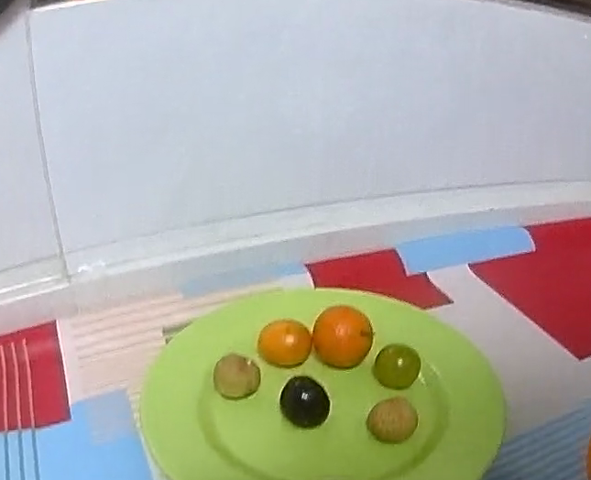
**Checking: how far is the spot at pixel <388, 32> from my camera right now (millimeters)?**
428 mm

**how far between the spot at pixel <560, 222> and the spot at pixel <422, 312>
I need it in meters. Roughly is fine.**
0.27 m

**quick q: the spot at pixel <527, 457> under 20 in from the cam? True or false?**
True

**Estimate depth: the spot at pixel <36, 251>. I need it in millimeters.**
390 mm

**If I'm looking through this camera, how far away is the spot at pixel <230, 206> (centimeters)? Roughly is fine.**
44 cm

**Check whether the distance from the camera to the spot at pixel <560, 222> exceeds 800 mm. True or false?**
False

